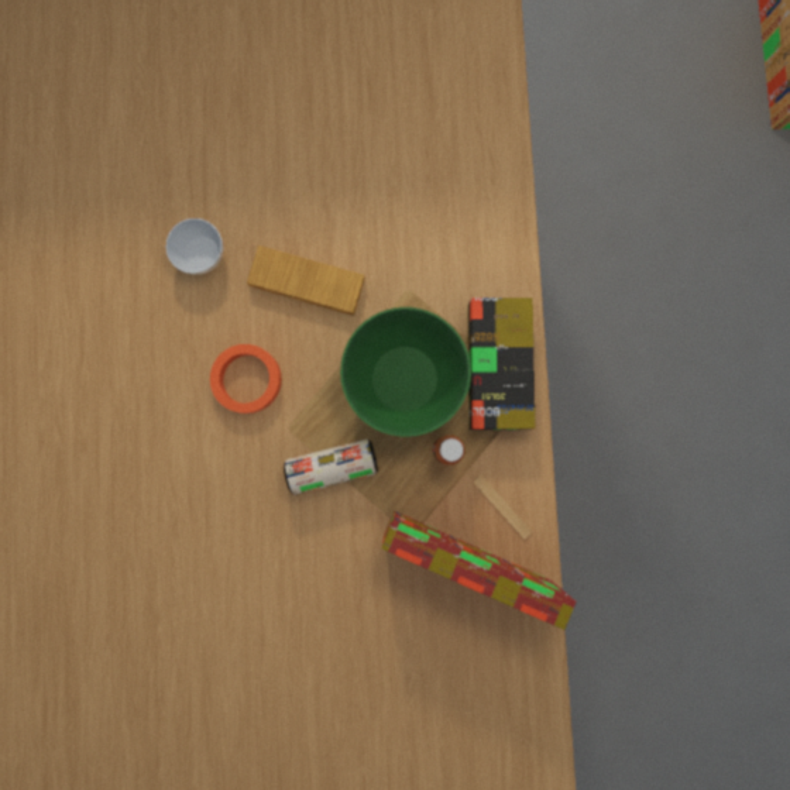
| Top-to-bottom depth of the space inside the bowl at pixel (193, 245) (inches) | 1.5 inches |
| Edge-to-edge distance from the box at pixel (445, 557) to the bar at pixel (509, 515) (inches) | 1.6 inches |
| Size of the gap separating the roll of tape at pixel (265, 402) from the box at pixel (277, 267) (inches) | 3.5 inches |
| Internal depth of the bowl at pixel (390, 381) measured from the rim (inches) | 3.8 inches |
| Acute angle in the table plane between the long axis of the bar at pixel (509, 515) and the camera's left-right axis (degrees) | 48 degrees |
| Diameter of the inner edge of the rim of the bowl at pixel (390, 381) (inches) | 6.9 inches |
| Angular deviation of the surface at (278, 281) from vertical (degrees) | 90 degrees |
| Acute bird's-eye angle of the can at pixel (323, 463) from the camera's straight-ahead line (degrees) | 78 degrees |
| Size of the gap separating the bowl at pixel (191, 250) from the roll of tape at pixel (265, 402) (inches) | 4.7 inches |
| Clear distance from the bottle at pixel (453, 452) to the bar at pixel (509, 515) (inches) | 1.6 inches |
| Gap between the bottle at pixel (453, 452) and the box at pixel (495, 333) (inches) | 1.0 inches |
